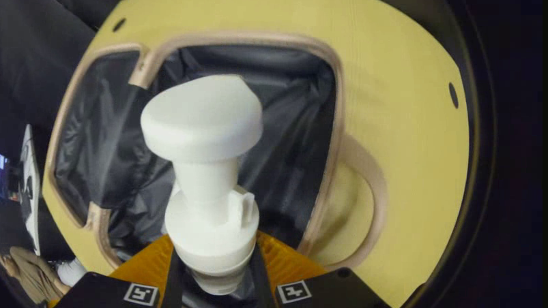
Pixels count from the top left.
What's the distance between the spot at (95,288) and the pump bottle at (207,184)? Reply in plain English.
6.7 cm or so.

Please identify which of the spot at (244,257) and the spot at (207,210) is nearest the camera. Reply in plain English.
The spot at (207,210) is in front.

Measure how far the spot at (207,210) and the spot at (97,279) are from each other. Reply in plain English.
5.9 cm

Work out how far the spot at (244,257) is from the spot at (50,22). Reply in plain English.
I get 70.5 cm.

